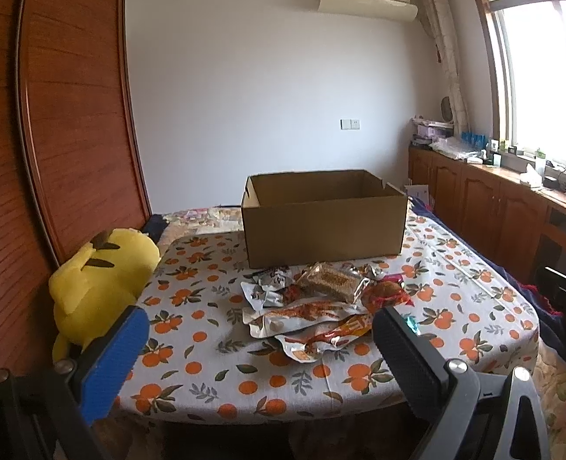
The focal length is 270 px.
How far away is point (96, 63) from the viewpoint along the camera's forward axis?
739 mm

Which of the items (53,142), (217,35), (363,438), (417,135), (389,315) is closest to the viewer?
(389,315)

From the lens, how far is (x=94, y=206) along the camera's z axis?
0.811 metres

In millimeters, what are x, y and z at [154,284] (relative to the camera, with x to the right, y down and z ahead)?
(-240, 103, 458)

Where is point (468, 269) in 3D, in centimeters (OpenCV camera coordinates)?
(36.9, 7.7, 43.7)

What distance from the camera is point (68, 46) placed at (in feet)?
1.764

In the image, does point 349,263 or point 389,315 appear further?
point 349,263

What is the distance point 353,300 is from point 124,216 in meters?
1.064

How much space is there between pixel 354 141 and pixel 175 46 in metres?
1.752

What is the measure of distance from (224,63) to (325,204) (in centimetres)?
199.9

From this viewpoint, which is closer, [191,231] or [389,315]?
[389,315]

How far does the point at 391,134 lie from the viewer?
2.204 m

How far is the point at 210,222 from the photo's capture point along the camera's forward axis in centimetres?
135.5

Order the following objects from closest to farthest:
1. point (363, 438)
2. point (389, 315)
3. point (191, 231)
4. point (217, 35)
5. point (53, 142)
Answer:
point (389, 315) → point (363, 438) → point (53, 142) → point (191, 231) → point (217, 35)

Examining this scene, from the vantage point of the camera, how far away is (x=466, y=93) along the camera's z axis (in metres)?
1.661

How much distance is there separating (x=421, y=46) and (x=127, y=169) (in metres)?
2.644

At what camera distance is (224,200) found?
233.2 cm

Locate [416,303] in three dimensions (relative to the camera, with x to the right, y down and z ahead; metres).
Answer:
(0.209, 0.114, 0.371)

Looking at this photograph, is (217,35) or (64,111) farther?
(217,35)

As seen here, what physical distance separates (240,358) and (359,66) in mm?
2385

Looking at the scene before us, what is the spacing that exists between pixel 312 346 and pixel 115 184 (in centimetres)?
106.8

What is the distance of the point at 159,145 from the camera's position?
2072mm

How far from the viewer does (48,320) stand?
51.4cm
